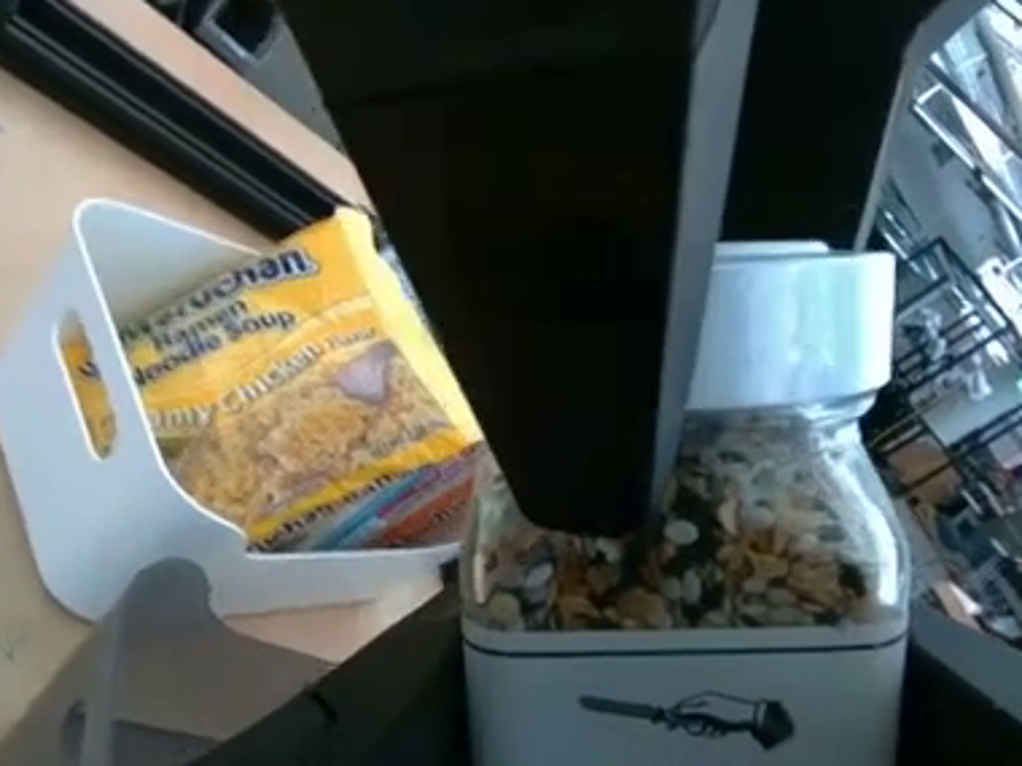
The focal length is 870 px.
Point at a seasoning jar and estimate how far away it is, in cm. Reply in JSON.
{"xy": [689, 649], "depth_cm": 7.5}
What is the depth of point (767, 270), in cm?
7.1
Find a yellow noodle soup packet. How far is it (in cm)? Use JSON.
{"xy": [313, 420], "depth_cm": 35.0}
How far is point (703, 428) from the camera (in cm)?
7.7
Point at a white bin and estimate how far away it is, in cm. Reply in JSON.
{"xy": [108, 512], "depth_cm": 29.4}
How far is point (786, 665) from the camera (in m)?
0.075
